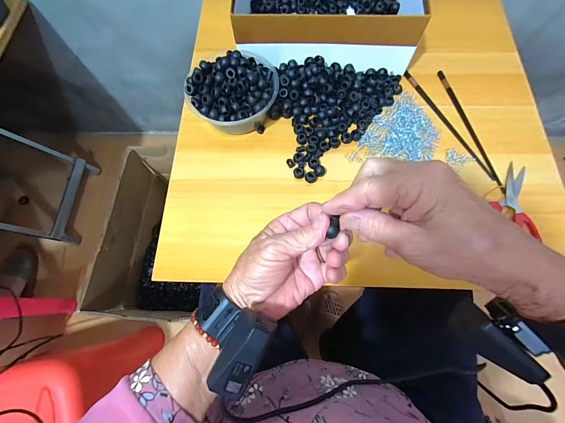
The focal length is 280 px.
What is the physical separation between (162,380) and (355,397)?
0.736 ft

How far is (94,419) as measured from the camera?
23.5 cm

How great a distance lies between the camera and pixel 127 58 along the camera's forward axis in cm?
75.1

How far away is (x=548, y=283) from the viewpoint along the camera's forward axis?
0.17 m

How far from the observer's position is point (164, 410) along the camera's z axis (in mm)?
232

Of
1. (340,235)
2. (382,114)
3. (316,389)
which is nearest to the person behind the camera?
(340,235)

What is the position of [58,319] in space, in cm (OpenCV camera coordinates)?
(-69.3, 33.4, 85.4)

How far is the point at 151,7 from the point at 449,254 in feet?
2.54

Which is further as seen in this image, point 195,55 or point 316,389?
point 195,55

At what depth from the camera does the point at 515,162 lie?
430 mm

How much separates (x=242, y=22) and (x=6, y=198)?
1.18 meters

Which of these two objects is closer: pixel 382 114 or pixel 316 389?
pixel 316 389

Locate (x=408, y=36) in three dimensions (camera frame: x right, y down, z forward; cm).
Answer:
(19.6, -27.2, 42.7)

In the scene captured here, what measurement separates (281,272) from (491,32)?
24.20 inches

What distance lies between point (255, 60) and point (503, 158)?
0.42 meters

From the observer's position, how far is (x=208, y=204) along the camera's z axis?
41.7 centimetres

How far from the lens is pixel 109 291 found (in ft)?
2.28

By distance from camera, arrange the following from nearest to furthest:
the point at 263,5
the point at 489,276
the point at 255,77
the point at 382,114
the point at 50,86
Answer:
the point at 489,276 → the point at 255,77 → the point at 382,114 → the point at 263,5 → the point at 50,86

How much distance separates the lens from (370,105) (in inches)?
18.14

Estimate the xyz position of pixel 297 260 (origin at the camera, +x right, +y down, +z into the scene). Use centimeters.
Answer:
(1.6, 5.0, 28.4)

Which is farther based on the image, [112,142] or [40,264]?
[112,142]

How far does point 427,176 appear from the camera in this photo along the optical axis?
181 mm

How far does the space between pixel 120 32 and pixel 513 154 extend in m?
0.89
